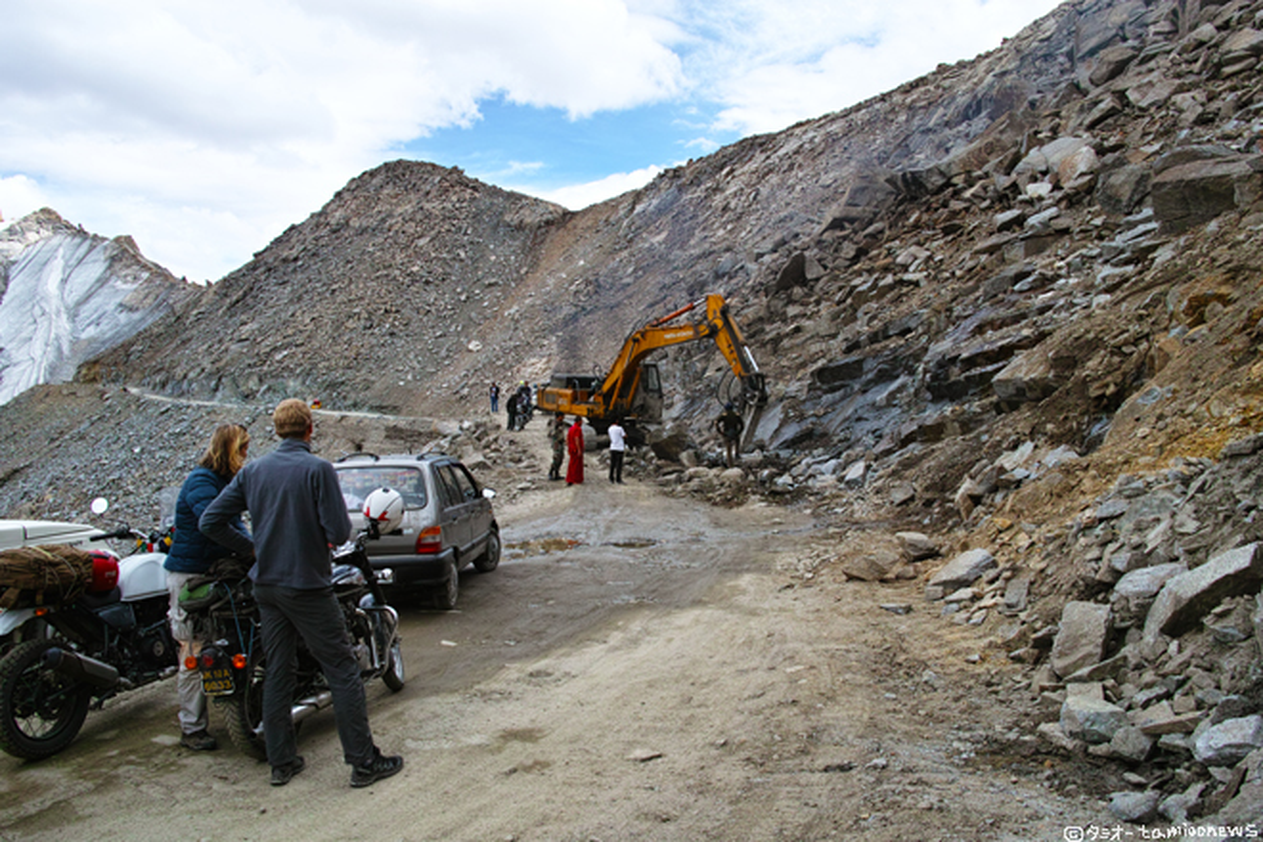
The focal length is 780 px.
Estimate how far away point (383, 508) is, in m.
4.89
